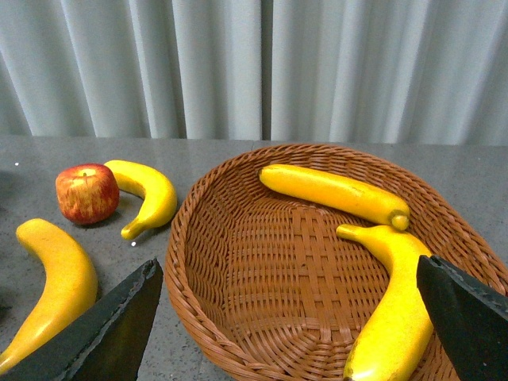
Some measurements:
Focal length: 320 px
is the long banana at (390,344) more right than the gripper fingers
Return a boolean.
True
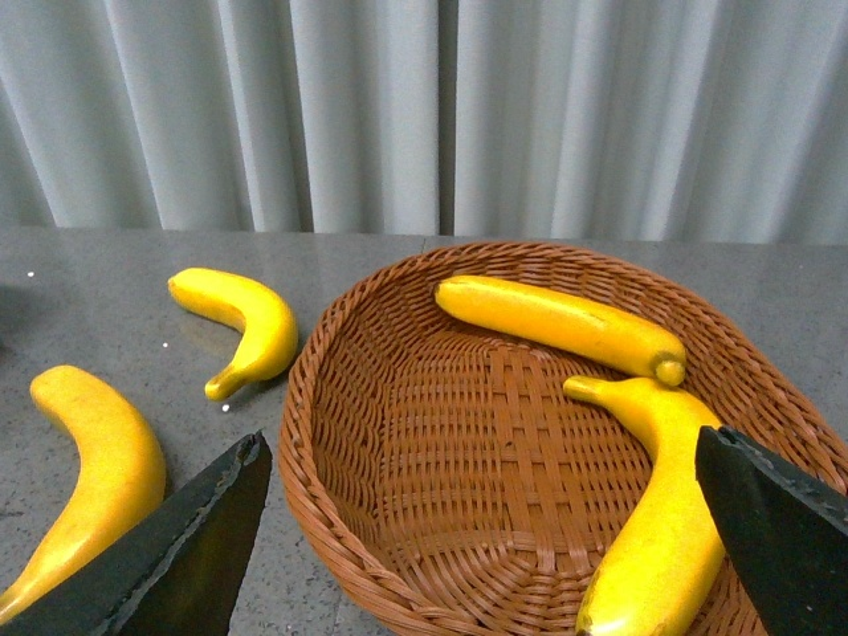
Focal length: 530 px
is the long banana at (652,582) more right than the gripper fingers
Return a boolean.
True
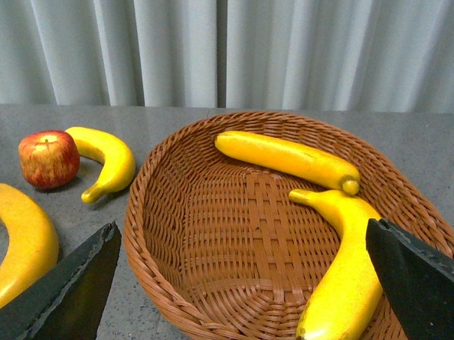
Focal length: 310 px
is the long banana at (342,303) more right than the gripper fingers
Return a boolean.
True
